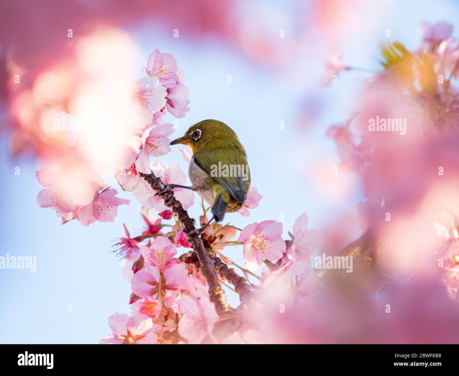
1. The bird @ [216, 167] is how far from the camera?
36.3 centimeters.
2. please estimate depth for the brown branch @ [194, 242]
28.7 centimeters.
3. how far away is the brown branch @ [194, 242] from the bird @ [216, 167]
8.9 centimeters.
